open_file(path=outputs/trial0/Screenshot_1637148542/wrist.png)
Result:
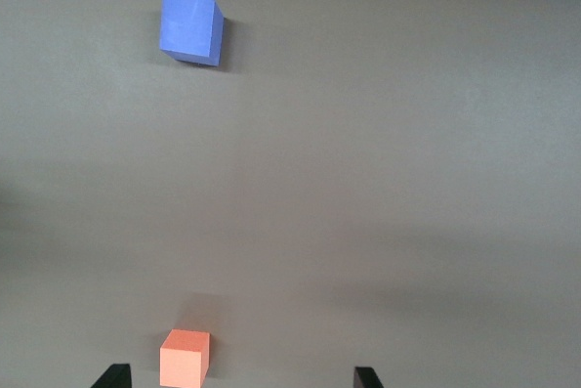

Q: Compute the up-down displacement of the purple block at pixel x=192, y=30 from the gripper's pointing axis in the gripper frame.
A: 26.3 centimeters up in the wrist view.
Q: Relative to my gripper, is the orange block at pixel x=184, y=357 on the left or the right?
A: Left for the orange block at pixel x=184, y=357.
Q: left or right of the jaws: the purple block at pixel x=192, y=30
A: That's left.
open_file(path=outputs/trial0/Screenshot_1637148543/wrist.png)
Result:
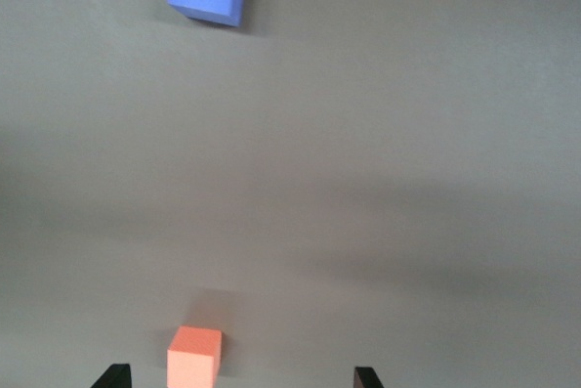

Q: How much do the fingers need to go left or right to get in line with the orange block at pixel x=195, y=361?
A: That's 8.5 centimeters left.
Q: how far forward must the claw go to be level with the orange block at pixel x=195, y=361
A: About 31.9 centimeters.
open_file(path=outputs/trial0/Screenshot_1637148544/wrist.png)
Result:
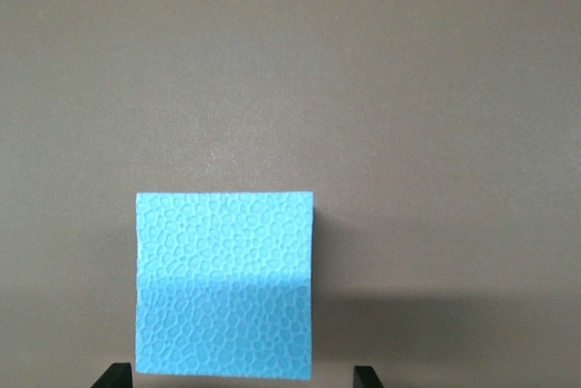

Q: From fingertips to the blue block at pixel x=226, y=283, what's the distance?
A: About 6.2 centimeters straight-line.
